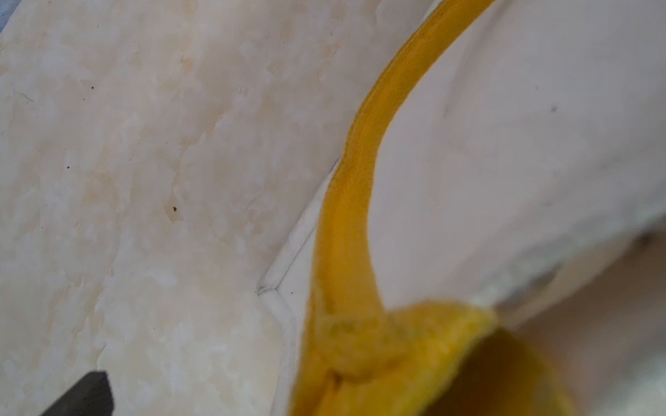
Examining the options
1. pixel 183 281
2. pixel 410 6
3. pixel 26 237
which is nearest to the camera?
pixel 410 6

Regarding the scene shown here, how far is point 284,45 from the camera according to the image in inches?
10.86

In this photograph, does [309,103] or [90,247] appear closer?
[309,103]

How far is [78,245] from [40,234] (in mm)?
45

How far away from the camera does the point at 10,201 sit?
313 mm

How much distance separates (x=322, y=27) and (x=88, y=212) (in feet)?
0.810

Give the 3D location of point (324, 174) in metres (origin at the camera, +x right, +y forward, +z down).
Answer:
(-0.008, 0.271, -0.024)

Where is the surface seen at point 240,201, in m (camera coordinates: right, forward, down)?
(-0.073, 0.281, -0.006)

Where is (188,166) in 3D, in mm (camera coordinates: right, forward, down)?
(-119, 287, -32)

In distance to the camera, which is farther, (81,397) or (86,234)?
(86,234)

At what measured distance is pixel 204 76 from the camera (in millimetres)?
285

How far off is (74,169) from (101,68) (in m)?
0.089

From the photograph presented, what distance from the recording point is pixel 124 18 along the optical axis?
0.971 feet

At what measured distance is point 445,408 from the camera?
80 millimetres

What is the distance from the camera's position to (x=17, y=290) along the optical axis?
1.023ft

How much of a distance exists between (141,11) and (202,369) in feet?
0.939

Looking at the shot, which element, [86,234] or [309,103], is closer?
[309,103]

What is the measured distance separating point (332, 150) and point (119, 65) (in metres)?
0.203

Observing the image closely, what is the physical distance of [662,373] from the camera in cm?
24.7

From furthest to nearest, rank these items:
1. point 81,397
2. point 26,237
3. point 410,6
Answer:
point 26,237
point 410,6
point 81,397

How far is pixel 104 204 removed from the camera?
0.980 ft

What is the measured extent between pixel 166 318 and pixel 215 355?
5.0cm

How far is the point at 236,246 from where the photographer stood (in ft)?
0.923
